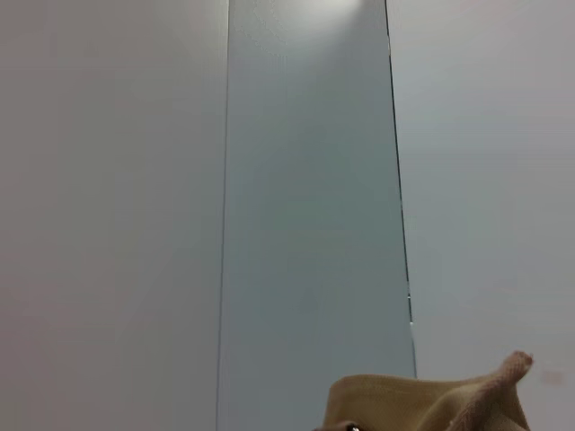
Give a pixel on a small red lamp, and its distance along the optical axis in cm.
not found
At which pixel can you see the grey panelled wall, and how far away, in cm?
305,179, 73 cm
